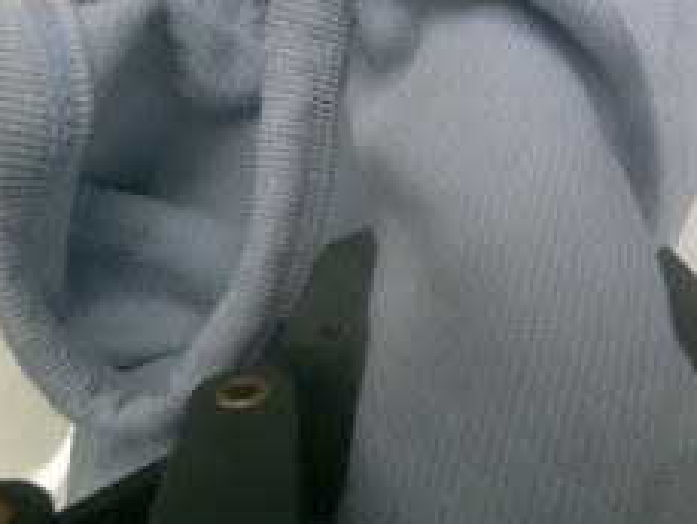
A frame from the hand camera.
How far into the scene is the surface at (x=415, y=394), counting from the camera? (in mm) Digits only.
77
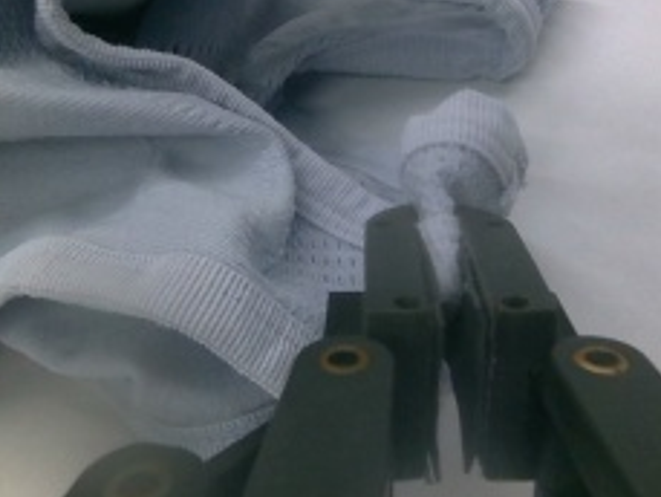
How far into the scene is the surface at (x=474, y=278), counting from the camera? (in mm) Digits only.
87
